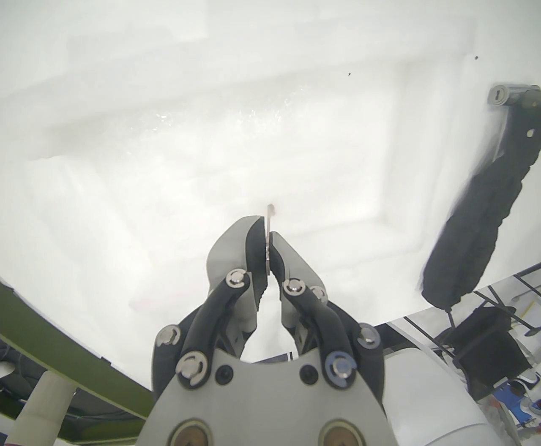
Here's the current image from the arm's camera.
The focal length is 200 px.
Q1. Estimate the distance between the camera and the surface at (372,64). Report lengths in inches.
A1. Looks like 4.8 in.

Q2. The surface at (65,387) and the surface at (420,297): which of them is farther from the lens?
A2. The surface at (65,387), by depth.

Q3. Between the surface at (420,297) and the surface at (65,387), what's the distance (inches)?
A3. About 26.4 in.

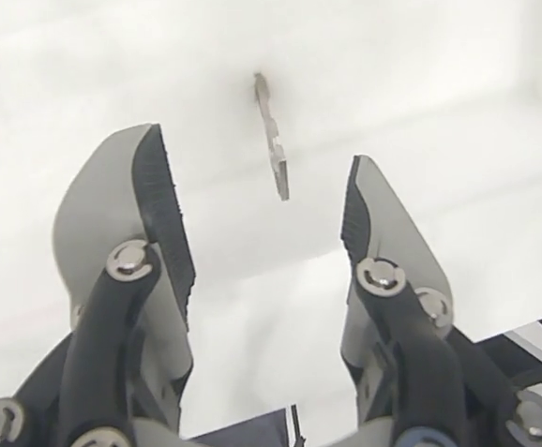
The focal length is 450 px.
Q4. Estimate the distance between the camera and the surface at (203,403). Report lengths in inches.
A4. Looks like 12.2 in.

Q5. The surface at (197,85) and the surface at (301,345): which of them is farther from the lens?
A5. The surface at (301,345), by depth.

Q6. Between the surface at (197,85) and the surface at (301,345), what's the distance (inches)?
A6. About 7.6 in.

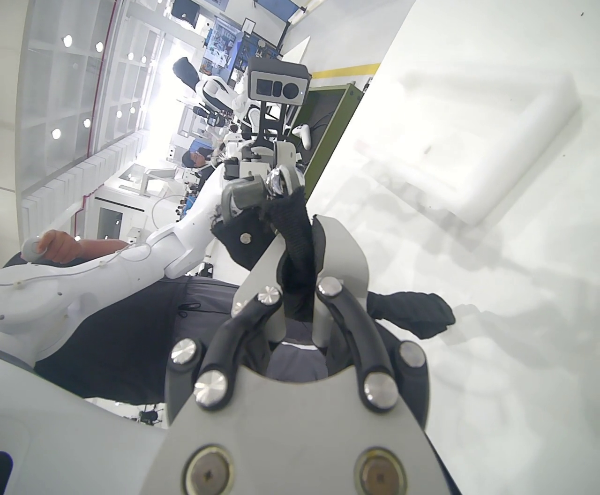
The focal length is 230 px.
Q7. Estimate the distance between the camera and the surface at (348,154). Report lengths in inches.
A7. Looks like 20.3 in.

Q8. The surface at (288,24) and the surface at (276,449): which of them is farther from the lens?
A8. The surface at (288,24), by depth.

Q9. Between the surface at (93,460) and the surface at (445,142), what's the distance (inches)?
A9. About 21.6 in.

